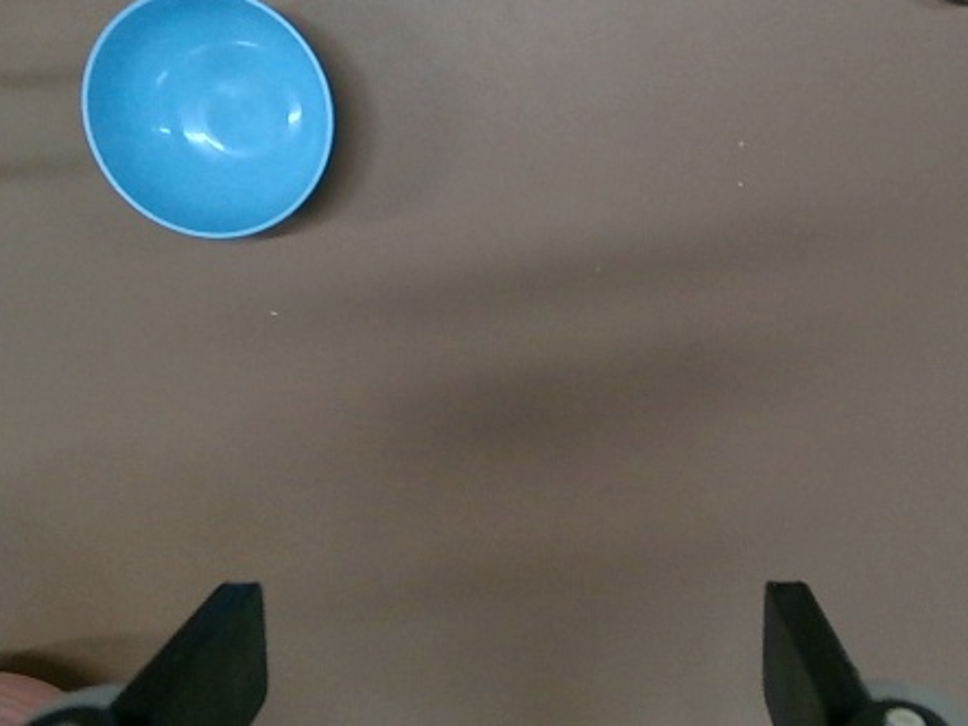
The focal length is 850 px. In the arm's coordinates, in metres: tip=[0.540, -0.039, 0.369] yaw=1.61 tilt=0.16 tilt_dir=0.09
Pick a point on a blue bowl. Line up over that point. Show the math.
Blue bowl: pixel (206, 97)
Spot straight below the gripper: (548, 232)
Error right in the picture ≈ -0.199 m
Error up in the picture ≈ 0.086 m
Picture right, in the arm's axes = (cos(yaw), sin(yaw)) = (cos(1.61), sin(1.61)) = (-0.039, 0.999)
Picture up, in the arm's axes = (-sin(yaw), cos(yaw)) = (-0.999, -0.039)
Move = error right * picture right + error up * picture up = -0.199 * (-0.039, 0.999) + 0.086 * (-0.999, -0.039) = (-0.078, -0.202) m
Goal = tip + move = (0.540, -0.039) + (-0.078, -0.202) = (0.462, -0.241) m
Length of the move = sqrt((-0.078)^2 + (-0.202)^2) = 0.217 m
Already lined up (within 0.02 m)? 0.217 >= 0.02, so no
